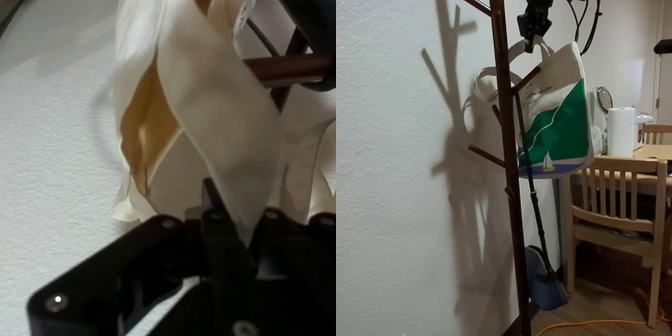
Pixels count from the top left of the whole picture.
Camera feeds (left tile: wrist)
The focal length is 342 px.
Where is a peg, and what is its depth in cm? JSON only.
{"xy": [290, 70], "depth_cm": 21.5}
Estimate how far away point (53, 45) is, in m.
0.894
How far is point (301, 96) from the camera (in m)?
0.596
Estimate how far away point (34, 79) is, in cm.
77.8
